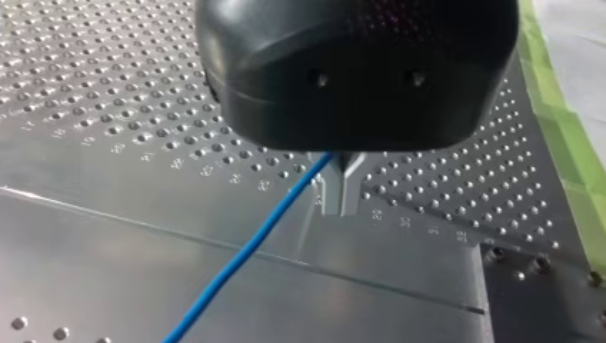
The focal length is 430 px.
1. What is the distance between the camera and point 95,205 (cm)?
around 25.7 centimeters
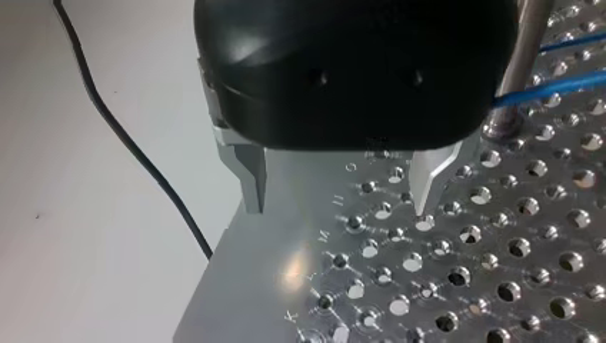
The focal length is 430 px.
2. What is the distance between the camera and the upright post seen at 528,57 (cm)?
around 16.7 centimeters
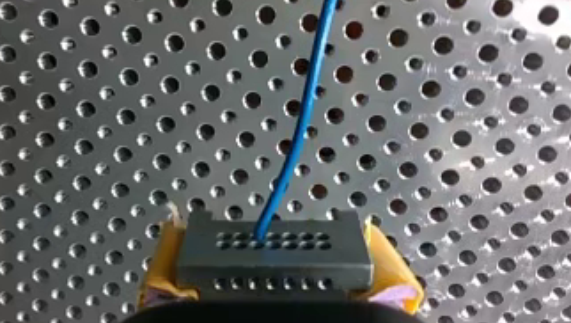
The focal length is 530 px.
3. What is the distance between the camera and point 259,153 (cm)?
around 26.3 centimeters
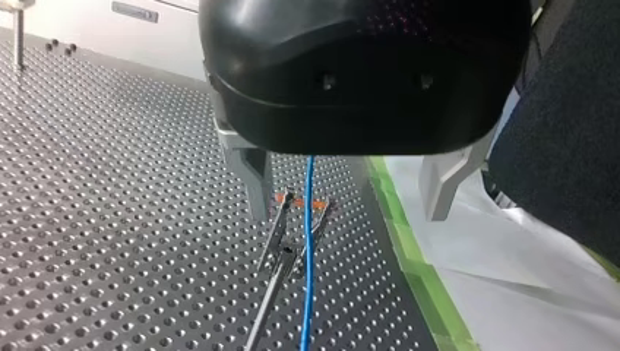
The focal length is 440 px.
4. What is the distance between the camera and point 385,27 (cm)?
around 7.2 centimeters
